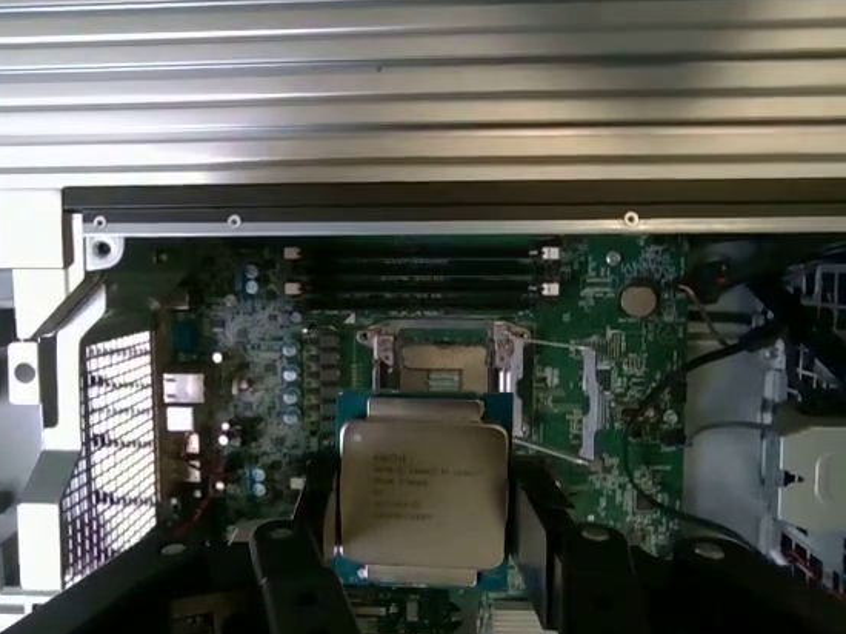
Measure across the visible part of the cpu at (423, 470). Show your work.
Physical size ≈ 4.5 cm
Opposite edges: (421, 585), (425, 394)
Apparent size = √((425 - 421)² + (585 - 394)²) = 191 px
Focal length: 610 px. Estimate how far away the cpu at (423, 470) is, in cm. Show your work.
Depth = focal length · physical size / apparent size = 610 · 4.5 / 191 = 14.4 cm
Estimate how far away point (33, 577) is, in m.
0.228
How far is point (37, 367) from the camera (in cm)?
24.0
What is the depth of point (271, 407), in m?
0.376
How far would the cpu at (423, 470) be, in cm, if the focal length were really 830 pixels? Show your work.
Depth = focal length · physical size / apparent size = 830 · 4.5 / 191 = 19.6 cm
